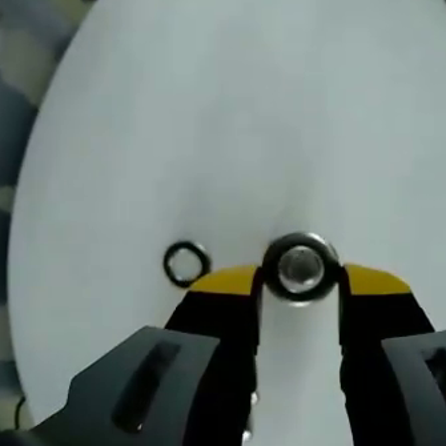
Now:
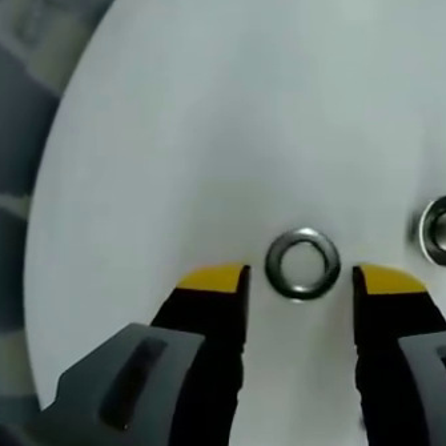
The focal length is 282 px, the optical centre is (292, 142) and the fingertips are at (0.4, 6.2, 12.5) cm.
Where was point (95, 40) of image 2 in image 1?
[70, 52]
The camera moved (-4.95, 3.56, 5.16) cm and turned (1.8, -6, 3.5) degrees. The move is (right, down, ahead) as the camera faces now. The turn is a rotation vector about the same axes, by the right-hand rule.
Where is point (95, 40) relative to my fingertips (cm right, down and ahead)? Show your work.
In image 1: (70, 52)
Lens distortion: too large to triangulate
Depth: about 17.1 cm
Right of the camera: about -15.5 cm
Down from the camera: about -8.0 cm
Offset = (right, down, depth) - fingertips = (-15.5, -8.0, 17.1) - (0.4, 6.2, 12.5) = (-15.9, -14.2, 4.6) cm
Would the fingertips close on that exact spot? no
